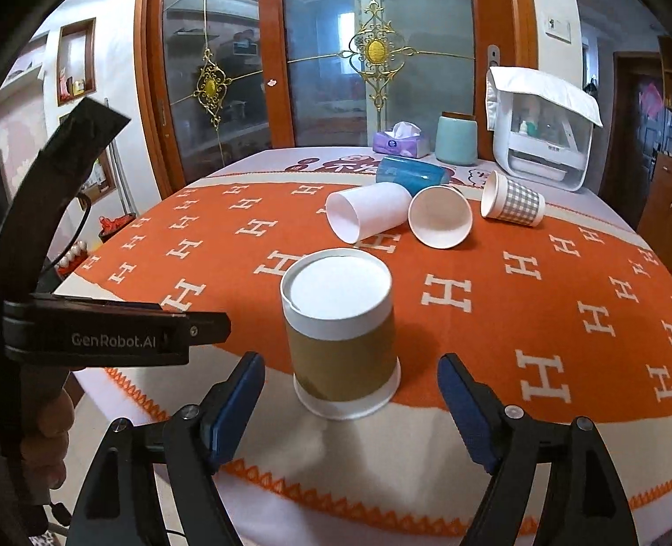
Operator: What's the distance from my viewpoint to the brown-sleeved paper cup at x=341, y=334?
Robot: 115 mm
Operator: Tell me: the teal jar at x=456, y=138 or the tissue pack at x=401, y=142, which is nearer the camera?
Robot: The teal jar
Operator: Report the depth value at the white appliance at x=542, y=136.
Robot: 463 mm
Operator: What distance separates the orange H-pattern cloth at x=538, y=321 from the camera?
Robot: 196 mm
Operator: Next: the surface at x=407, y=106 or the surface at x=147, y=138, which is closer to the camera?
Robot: The surface at x=407, y=106
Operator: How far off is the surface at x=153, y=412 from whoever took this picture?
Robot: 156 mm
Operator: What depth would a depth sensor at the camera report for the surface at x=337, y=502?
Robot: 110 mm
